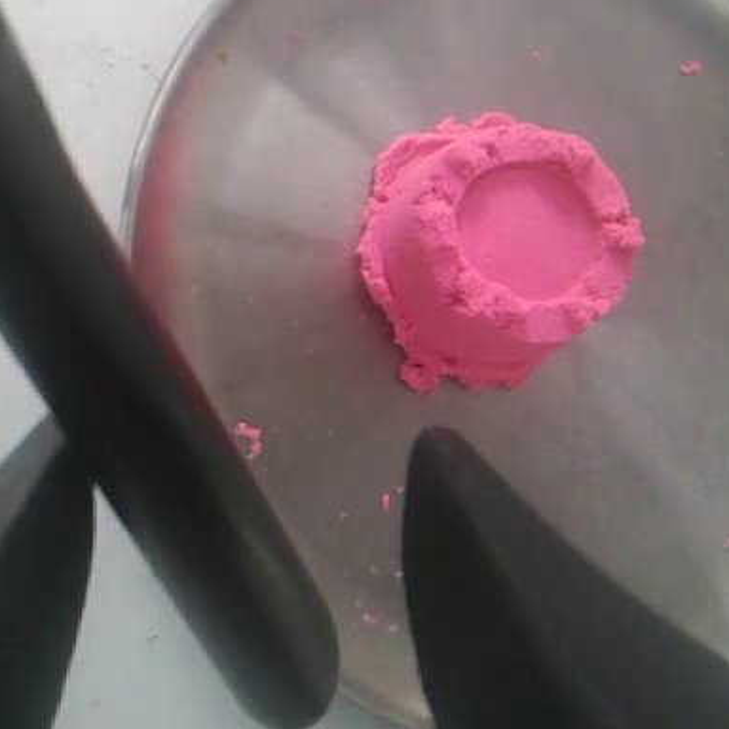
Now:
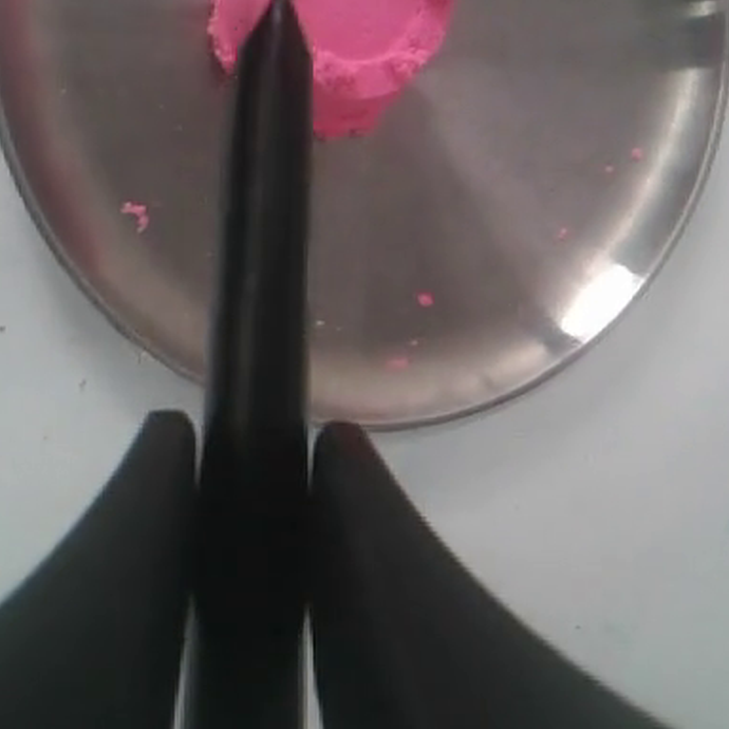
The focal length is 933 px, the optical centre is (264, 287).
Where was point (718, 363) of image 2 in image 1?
out of view
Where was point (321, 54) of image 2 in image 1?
[491, 285]
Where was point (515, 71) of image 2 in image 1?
[685, 346]
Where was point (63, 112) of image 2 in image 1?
[190, 313]
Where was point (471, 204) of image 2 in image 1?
[632, 488]
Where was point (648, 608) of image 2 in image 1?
out of view
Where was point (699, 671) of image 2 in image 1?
out of view
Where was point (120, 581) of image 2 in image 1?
on the gripper
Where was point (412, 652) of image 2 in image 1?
on the gripper
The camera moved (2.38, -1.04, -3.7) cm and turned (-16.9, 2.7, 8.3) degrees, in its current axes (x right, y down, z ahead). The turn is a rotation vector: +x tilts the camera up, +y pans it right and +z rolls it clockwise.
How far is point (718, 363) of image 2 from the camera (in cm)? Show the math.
In image 1: out of view, so can't triangulate
Depth by eye ≈ 34.4 cm
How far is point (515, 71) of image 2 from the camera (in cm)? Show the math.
In image 1: (685, 346)
Lens distortion: small
Without the rotation = (685, 346) rotated by (16.9, -2.7, -8.3) degrees = (630, 9)
Shift in x = 630 - 515 = 115 px
Pixels from centre = 630 - 264 = 366 px
Depth = (focal length · move right - pixels from centre · move ahead) / shift = (933 · 2.38 - 366 · (-3.7)) / 115 = (2220.54 - (-1354.2)) / 115 = 3574.74 / 115 = 31.1 cm
